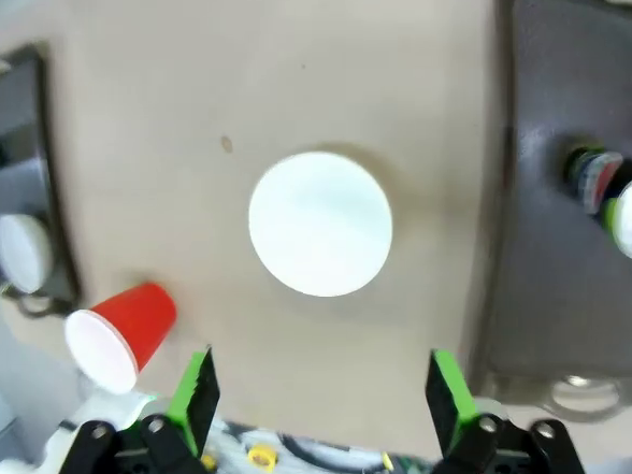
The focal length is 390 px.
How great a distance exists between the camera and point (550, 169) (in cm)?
27.1

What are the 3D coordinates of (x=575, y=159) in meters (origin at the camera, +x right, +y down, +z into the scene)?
(0.199, -0.061, 0.251)

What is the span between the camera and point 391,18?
10.76 inches

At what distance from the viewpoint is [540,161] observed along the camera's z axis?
0.272m

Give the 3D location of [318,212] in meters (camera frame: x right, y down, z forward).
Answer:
(0.002, -0.019, 0.294)

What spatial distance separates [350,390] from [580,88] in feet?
1.212

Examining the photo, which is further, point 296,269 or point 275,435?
point 275,435

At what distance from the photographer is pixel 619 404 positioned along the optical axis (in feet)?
0.953

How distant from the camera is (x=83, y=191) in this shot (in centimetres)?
42.4

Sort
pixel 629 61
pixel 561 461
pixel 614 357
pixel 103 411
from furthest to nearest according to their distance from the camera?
1. pixel 103 411
2. pixel 614 357
3. pixel 629 61
4. pixel 561 461

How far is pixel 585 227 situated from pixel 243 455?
2.480 ft

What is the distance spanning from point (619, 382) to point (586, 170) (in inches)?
10.17

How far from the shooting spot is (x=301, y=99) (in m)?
0.316

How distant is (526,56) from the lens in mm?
249

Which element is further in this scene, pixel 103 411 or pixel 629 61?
pixel 103 411

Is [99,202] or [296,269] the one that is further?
[99,202]

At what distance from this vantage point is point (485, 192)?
0.298 meters

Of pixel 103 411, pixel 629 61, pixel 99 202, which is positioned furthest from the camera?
pixel 103 411

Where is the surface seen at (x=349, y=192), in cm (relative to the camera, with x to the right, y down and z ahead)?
(2.5, -3.2, 28.2)

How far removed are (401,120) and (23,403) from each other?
4.045 m

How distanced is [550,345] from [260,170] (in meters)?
0.322

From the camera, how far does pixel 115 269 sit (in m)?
0.449

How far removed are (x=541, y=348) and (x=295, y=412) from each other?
0.949 feet
